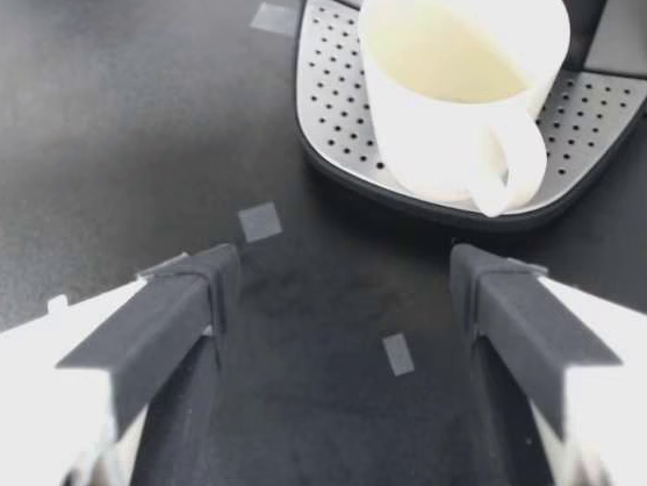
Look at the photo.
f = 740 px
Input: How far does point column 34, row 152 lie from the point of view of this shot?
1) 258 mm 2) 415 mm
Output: 2) 415 mm
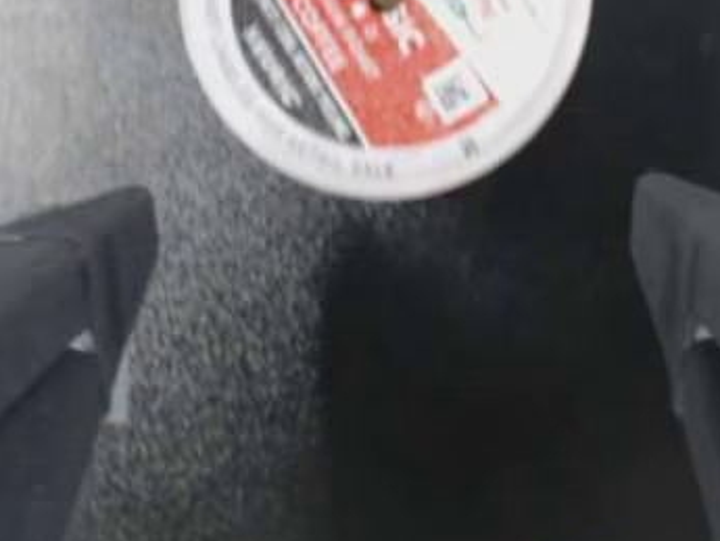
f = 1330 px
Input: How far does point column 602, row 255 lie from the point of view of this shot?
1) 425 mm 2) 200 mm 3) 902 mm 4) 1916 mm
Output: 2) 200 mm
